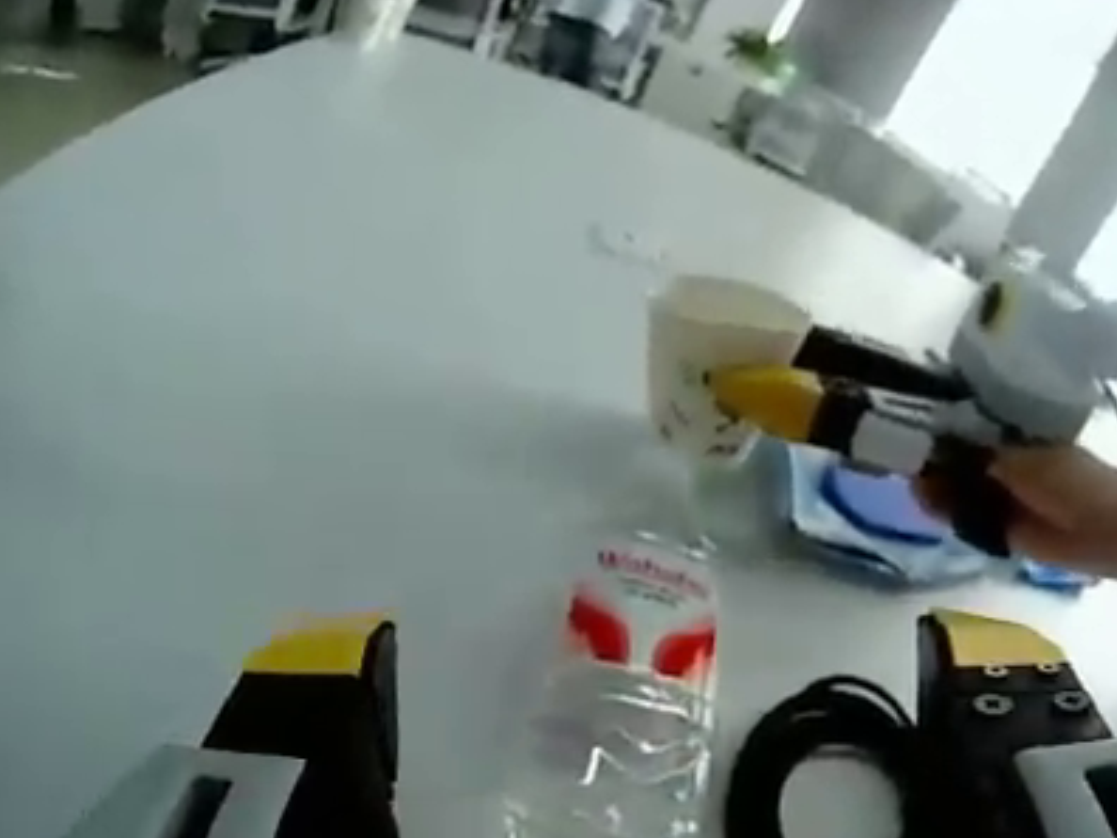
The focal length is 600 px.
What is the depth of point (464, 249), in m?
0.387
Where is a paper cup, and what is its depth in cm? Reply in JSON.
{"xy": [709, 323], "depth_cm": 24.6}
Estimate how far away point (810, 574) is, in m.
0.287
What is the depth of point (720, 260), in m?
0.565
